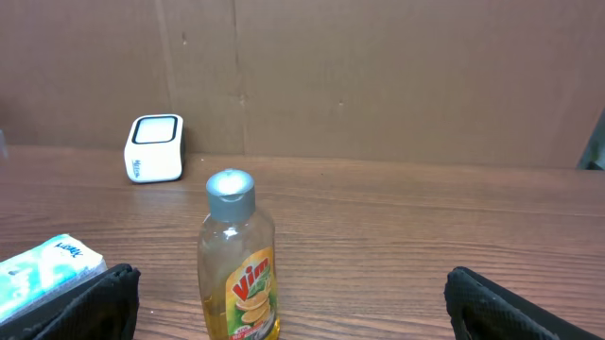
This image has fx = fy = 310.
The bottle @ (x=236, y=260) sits 12.2 centimetres from the gripper's fingertips.
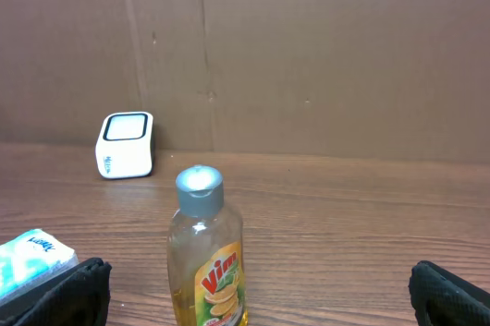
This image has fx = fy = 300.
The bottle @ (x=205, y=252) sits 12.1 centimetres from the gripper's fingertips.
